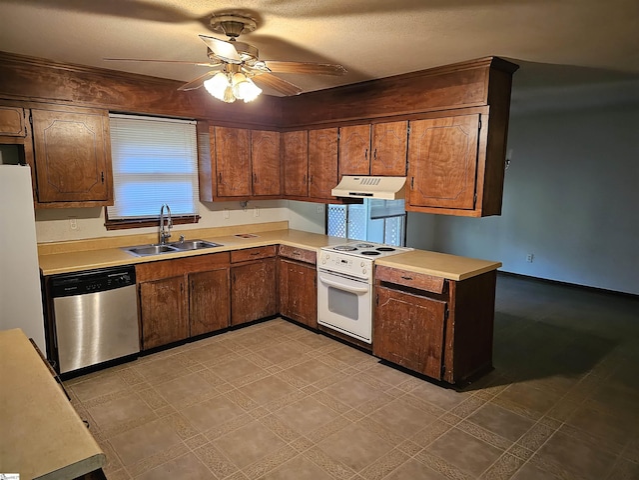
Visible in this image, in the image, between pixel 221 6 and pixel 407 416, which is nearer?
pixel 221 6

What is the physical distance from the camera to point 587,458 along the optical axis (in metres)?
2.38

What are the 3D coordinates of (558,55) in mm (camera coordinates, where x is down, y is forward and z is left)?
(-1292, 2895, -1677)

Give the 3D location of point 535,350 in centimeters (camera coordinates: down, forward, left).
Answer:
(103, 386, -202)

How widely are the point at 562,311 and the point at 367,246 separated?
2.72 m

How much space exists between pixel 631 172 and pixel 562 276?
65.4 inches

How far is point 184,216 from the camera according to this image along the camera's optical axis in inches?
174

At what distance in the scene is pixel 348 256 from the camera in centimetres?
370

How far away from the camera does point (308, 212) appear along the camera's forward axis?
17.3 ft

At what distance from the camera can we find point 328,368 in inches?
136

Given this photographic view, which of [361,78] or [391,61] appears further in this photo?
[361,78]

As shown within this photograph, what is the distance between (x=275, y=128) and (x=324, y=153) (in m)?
0.79

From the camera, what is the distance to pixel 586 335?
4.24m

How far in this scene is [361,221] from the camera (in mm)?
6344

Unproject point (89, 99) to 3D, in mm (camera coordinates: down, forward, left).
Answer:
(-1186, 3490, 1946)

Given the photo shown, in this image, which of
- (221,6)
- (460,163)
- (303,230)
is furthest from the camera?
(303,230)

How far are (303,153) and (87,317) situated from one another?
2676 mm

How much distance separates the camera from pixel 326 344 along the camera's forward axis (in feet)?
12.9

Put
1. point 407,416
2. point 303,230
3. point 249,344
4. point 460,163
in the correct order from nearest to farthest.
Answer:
point 407,416
point 460,163
point 249,344
point 303,230

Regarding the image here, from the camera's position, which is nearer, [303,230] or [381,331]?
[381,331]

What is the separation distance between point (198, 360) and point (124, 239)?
4.63 feet

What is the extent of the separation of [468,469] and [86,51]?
367 centimetres

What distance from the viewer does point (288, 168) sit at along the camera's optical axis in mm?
4828
